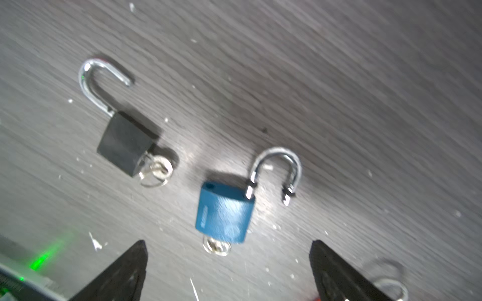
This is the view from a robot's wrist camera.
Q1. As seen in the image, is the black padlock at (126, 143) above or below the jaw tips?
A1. The black padlock at (126, 143) appears above the jaw tips in the image.

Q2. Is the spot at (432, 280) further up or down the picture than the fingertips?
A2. The spot at (432, 280) is further down in the picture.

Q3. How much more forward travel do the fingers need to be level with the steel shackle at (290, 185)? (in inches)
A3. The steel shackle at (290, 185) is 1.2 inches ahead.

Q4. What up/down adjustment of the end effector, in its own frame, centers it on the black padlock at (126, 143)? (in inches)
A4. It's 1.7 inches up in the gripper's frame.

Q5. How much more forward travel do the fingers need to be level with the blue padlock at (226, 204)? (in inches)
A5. The blue padlock at (226, 204) is 0.9 inches ahead.

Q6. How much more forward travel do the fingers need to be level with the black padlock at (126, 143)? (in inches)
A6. The black padlock at (126, 143) is 1.4 inches ahead.

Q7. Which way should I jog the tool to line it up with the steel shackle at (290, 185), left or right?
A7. Looks like right.

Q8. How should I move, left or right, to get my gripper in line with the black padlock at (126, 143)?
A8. My answer: left.

